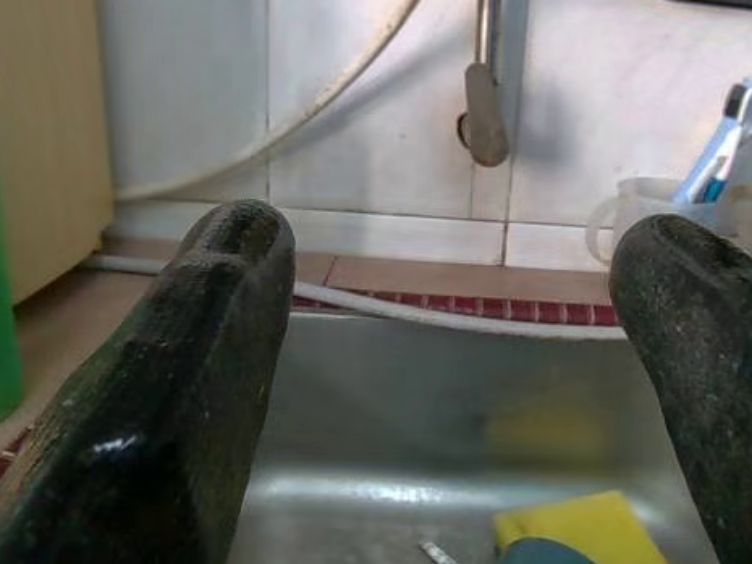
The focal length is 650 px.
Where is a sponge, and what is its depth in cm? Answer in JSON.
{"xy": [578, 526], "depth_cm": 43.6}
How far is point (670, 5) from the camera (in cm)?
47.7
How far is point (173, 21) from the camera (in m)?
0.498
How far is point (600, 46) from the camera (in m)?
0.486
